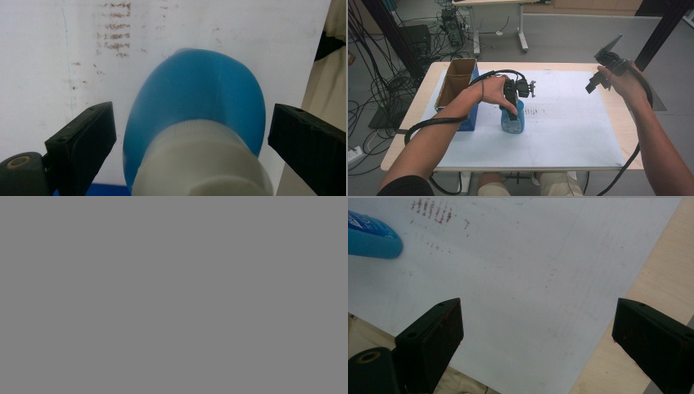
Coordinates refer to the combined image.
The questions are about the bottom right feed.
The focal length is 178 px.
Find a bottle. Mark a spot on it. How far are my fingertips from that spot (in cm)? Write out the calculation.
Where the fingertips would meet: at (534, 306), depth ≈ 11.2 cm
Bottle: at (370, 236), depth ≈ 26.6 cm
Forward = object depth − fingertip depth = 26.6 − 11.2 = 15.4 cm
Right of the fingertips ≈ -23.6 cm
Down from the fingertips ≈ -9.6 cm
Distance = √(forward² + right² + down²) = √(15.4² + (-23.6)² + (-9.6)²) = 29.8 cm
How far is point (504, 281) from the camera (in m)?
0.31
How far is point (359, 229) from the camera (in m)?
0.25
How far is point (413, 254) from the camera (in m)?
0.32
